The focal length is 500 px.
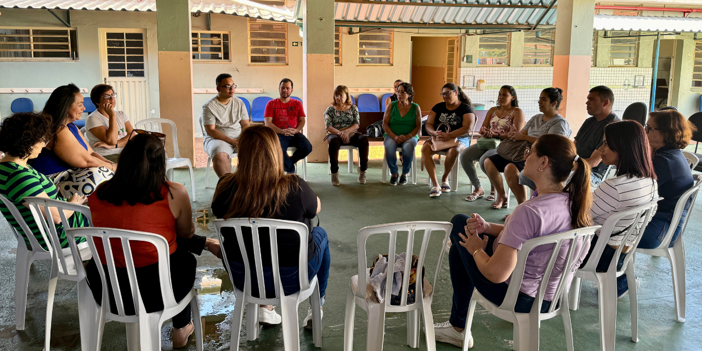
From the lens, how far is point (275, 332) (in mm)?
2555

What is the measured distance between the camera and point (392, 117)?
596 centimetres

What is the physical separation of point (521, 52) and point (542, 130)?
7.17 metres

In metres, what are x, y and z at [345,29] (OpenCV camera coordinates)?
(-0.12, -3.05, 10.50)

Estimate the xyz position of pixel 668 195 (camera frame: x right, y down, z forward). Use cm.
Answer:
(174, 11, 276)

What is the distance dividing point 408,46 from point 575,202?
9336 millimetres

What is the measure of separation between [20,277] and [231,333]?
3.87ft

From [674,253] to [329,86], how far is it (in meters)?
5.14

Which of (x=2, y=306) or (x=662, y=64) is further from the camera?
(x=662, y=64)

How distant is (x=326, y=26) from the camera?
277 inches

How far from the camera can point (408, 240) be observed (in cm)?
190

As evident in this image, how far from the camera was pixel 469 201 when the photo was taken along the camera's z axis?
5188mm

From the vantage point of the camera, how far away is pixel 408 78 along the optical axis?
35.9 ft

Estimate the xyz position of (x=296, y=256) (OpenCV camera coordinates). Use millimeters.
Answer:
(-234, 350, 2158)

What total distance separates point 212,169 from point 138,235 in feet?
17.0

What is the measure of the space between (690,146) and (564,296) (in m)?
8.27

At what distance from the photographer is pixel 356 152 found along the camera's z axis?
779 cm

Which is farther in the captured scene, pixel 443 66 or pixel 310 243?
pixel 443 66

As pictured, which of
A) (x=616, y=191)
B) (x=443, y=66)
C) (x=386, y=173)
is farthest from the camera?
(x=443, y=66)

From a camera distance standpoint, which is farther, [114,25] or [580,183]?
[114,25]

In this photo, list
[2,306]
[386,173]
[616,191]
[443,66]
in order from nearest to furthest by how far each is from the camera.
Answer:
[616,191], [2,306], [386,173], [443,66]

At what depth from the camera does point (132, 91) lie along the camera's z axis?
9.93 meters

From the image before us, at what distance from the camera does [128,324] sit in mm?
2082
